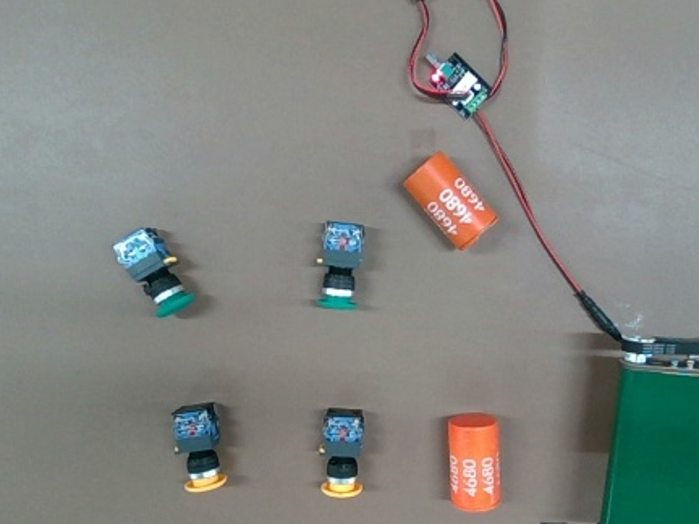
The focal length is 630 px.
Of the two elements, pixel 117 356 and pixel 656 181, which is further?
pixel 117 356

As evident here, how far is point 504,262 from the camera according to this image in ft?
1.901

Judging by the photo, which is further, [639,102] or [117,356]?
[117,356]

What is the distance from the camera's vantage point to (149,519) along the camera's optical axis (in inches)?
24.46

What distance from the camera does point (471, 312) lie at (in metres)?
0.585

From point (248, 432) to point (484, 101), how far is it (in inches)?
15.10

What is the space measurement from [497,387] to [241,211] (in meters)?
0.293

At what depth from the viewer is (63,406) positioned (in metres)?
0.619

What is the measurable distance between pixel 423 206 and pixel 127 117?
11.11 inches

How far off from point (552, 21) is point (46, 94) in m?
0.462

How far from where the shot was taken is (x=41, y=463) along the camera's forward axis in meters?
0.624

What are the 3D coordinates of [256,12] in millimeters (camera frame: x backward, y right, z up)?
(-580, -82, 222)

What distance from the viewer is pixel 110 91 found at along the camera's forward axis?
59.4 centimetres

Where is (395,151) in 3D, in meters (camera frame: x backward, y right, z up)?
(-0.580, 0.043, 0.101)

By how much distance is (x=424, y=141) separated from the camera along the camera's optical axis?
578 mm

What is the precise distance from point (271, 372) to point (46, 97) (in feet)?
1.063

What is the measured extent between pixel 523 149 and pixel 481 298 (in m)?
0.142

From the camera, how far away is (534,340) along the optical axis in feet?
1.909

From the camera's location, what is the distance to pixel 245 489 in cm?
61.3

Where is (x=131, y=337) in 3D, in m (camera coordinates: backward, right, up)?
(-0.610, -0.206, -0.072)
